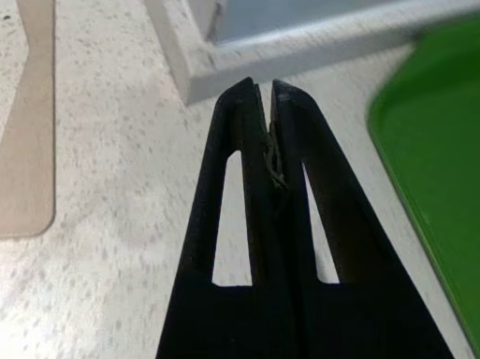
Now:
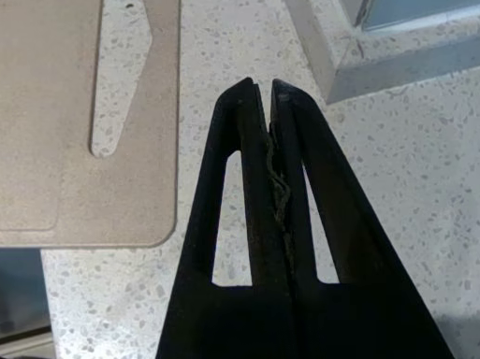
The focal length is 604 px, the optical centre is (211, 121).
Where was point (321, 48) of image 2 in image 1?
[179, 58]
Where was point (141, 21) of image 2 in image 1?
[18, 32]
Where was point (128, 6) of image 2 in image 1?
[5, 17]
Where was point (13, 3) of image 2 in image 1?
out of view
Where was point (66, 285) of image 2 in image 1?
out of view
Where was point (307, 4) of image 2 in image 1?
[167, 20]
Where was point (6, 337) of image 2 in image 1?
out of view
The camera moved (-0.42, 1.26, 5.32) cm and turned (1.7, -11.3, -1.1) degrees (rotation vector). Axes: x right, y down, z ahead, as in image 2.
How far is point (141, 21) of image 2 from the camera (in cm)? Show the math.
In image 1: (18, 32)
Lens distortion: small
Corrected for the turn = (18, 32) rotated by (-1.7, 11.3, 1.1) degrees = (145, 51)
Parallax in y = 51 − 21 = 30 px
Pixels from centre = 51 − 121 = -70 px
Depth = (focal length × move down − pixels from centre × move ahead) ÷ parallax = (604 × 1.26 − (-70) × 5.32) ÷ 30 = (761.04 − (-372.4)) ÷ 30 = 1133.44 ÷ 30 = 37.8 cm
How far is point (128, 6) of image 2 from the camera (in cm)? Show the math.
In image 1: (5, 17)
Lens distortion: small
Corrected for the turn = (5, 17) rotated by (-1.7, 11.3, 1.1) degrees = (133, 37)
Parallax in y = 37 − 6 = 31 px
Pixels from centre = 37 − 121 = -84 px
Depth = (focal length × move down − pixels from centre × move ahead) ÷ parallax = (604 × 1.26 − (-84) × 5.32) ÷ 31 = (761.04 − (-446.88)) ÷ 31 = 1207.92 ÷ 31 = 39.0 cm
